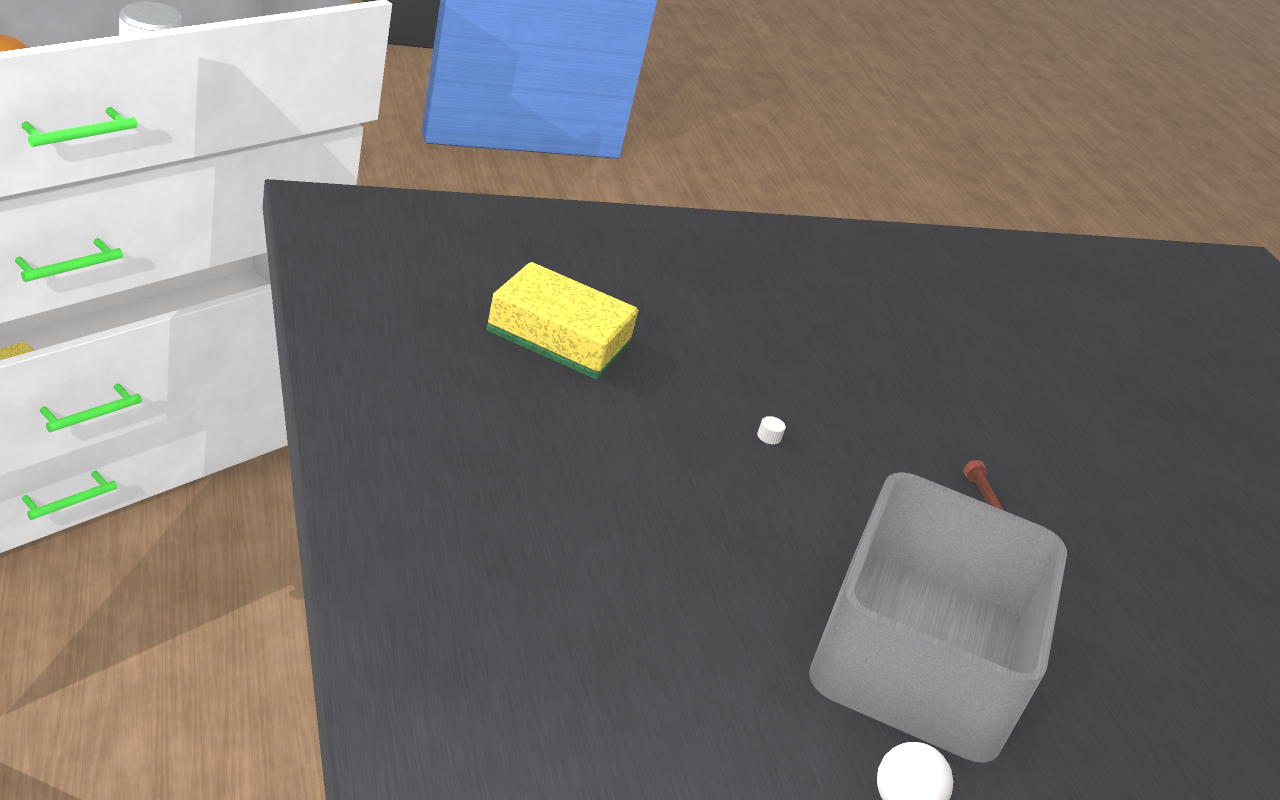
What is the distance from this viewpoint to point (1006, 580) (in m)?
0.899

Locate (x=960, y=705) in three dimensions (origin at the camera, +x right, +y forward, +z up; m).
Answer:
(0.177, 0.783, -0.169)

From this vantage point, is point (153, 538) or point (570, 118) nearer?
point (153, 538)

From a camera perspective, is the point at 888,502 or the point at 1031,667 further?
the point at 888,502

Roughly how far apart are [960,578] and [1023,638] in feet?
0.218

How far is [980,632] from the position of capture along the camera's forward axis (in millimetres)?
885

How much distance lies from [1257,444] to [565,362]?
22.57 inches

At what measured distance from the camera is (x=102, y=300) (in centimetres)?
180.5

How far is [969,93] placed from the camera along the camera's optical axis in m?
3.636

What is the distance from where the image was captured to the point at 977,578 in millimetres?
906

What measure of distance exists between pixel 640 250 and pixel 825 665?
47.2cm

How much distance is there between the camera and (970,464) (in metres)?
1.012

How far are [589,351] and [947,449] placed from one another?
0.275 m

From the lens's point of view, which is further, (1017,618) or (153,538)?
(153,538)

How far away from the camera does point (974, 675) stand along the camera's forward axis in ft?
2.524

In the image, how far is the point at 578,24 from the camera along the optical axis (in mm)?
2685

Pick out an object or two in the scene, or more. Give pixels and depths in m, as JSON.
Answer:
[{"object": "bolt", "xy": [978, 476], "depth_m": 1.006}, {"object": "bin", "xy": [949, 596], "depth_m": 0.906}]

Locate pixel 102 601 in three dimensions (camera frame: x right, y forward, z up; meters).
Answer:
(-0.635, 1.674, -0.238)
